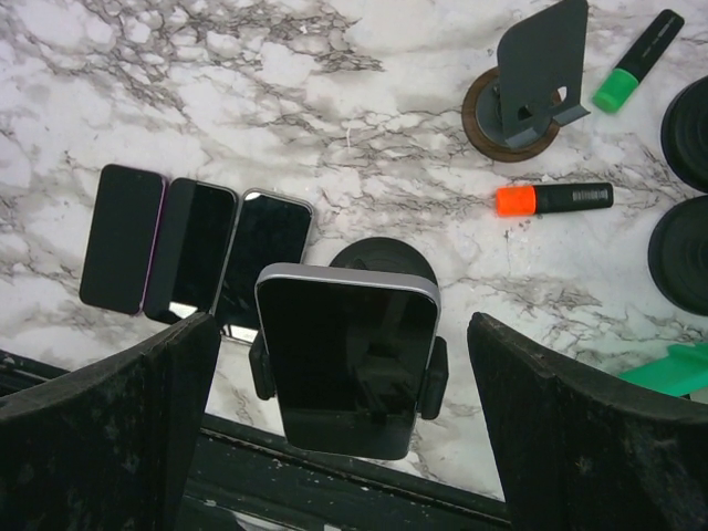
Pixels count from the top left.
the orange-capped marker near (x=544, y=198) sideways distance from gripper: 17.9 centimetres to the right
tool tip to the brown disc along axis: 26.4 centimetres
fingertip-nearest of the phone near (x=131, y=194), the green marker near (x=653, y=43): the phone
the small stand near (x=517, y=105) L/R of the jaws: right
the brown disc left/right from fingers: 14.5 centimetres to the right
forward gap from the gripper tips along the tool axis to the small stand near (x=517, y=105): 23.6 centimetres
